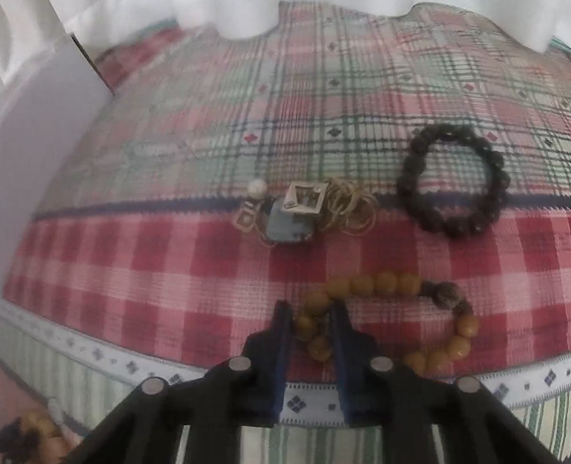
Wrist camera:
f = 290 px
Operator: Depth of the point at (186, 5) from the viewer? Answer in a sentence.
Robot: That's 0.246 metres.
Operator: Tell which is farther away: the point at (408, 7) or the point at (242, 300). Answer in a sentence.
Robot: The point at (408, 7) is further away.
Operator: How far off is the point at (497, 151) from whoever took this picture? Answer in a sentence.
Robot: The camera is 0.138 metres from the point at (497, 151).
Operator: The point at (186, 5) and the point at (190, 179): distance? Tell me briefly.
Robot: About 0.251 metres, straight-line.
